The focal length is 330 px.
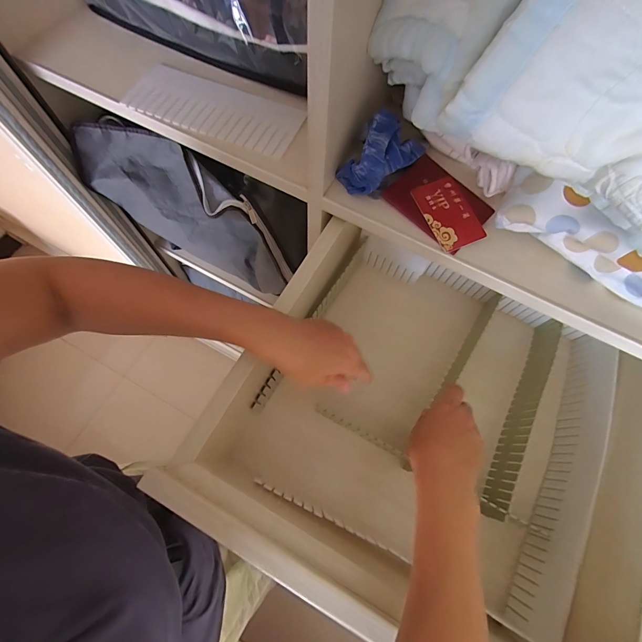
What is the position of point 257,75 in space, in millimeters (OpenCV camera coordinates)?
(-85, -328, 435)

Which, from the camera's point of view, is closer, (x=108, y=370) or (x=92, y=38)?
(x=92, y=38)

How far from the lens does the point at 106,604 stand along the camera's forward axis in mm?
231

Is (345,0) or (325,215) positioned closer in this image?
(345,0)

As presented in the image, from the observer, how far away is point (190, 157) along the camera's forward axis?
0.530 m

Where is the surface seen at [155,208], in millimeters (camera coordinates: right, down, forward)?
(-304, -207, 599)

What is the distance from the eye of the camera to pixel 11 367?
4.075ft

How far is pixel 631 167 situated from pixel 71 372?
5.383 ft

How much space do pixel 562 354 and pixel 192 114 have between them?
655 millimetres

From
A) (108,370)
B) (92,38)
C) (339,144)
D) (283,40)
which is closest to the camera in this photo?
(339,144)

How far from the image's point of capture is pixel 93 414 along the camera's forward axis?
1.299 meters

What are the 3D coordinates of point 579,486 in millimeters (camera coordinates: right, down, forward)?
(315, 203, 398)

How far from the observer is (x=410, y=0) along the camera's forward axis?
0.854ft

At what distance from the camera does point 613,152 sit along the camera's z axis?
0.211 meters

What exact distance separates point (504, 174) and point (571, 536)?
41.4 cm

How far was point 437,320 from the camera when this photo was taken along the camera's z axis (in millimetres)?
549

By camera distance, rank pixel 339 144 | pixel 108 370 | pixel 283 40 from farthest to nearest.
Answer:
pixel 108 370
pixel 283 40
pixel 339 144

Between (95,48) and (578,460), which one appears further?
(95,48)

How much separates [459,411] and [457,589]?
0.164 meters

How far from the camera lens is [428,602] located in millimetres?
220

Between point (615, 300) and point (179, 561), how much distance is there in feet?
1.831

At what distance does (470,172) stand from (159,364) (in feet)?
4.298

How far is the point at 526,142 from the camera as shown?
22.5cm
